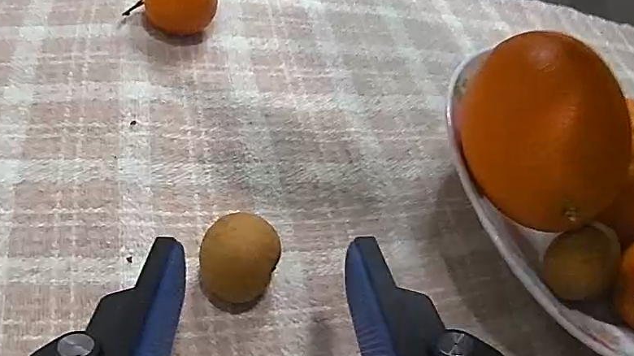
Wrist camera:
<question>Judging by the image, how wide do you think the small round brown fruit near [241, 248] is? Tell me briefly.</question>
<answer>The physical width of the small round brown fruit near [241, 248] comes out to 0.9 inches.</answer>
